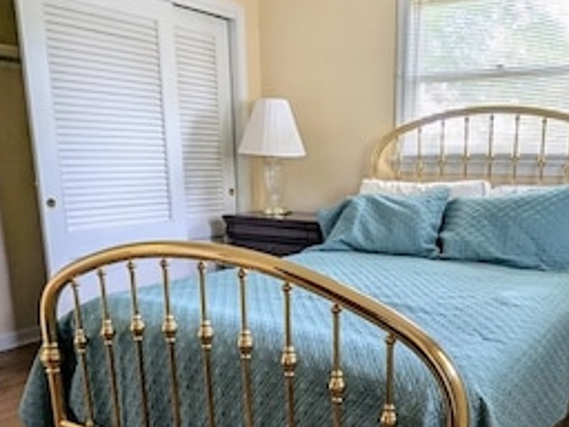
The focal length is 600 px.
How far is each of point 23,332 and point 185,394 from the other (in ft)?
8.00

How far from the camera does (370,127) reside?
373 centimetres

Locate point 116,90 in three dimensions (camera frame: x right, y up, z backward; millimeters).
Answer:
(-866, 626, -3486)

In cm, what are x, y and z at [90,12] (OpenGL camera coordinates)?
(-94, 98, -335)

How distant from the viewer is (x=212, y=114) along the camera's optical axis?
4.04 metres

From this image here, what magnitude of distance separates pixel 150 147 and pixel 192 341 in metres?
2.07

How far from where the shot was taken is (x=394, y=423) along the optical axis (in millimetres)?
1314

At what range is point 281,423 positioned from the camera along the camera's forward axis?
1.60 m

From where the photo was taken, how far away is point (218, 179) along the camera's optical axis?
4113mm

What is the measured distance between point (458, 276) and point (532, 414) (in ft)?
2.82

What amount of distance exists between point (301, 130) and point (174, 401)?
101 inches

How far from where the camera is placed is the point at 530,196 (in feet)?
8.65

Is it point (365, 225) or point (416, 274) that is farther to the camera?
point (365, 225)

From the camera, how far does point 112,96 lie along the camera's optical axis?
11.4 ft

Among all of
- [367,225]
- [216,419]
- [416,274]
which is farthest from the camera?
[367,225]

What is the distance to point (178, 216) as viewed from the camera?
12.6ft

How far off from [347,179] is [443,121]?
724 millimetres

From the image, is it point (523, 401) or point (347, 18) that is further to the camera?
point (347, 18)

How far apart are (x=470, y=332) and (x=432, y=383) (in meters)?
0.38

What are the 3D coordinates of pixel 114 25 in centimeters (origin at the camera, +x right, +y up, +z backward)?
(-86, 95, -346)

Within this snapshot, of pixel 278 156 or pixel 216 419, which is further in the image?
pixel 278 156

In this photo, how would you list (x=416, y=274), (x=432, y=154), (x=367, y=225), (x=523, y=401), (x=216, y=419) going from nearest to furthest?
(x=523, y=401) < (x=216, y=419) < (x=416, y=274) < (x=367, y=225) < (x=432, y=154)

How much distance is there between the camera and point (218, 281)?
223cm
